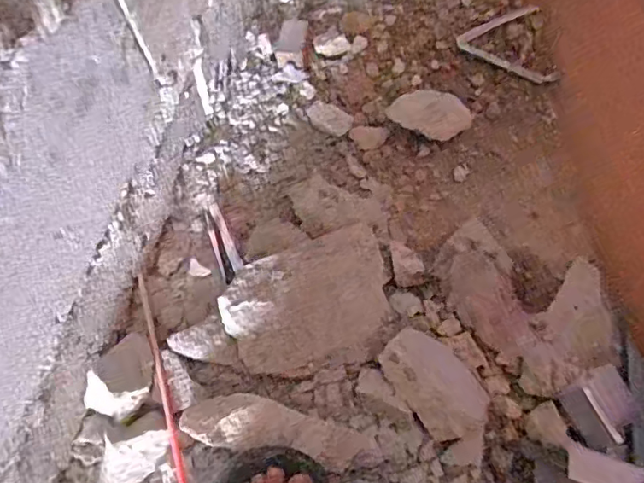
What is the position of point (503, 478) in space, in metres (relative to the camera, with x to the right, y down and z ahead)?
(0.197, 0.257, 0.565)

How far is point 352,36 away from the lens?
0.79m

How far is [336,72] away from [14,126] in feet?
1.65

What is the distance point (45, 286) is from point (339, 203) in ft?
1.09

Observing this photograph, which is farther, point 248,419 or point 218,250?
point 218,250

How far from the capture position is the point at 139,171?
1.830ft

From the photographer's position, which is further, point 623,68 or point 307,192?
point 623,68

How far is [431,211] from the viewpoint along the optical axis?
692 mm

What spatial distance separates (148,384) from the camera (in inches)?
22.67

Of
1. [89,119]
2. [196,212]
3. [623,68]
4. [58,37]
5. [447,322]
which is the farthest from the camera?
[623,68]

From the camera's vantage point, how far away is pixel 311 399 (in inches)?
23.21

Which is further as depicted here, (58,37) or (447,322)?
(447,322)

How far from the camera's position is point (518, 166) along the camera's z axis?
0.73 m

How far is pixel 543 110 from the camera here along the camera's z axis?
756mm

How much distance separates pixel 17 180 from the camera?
37.6 cm

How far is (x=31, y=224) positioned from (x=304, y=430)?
315 mm

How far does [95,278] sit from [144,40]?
239mm

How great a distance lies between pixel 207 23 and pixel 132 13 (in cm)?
15.8

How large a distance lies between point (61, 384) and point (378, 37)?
63.2 centimetres

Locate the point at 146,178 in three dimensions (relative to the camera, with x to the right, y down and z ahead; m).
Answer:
(-0.194, -0.069, 0.575)

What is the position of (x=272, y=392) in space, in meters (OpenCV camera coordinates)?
(-0.058, 0.175, 0.601)

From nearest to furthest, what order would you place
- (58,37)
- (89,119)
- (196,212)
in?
(58,37)
(89,119)
(196,212)

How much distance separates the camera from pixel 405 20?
804 millimetres
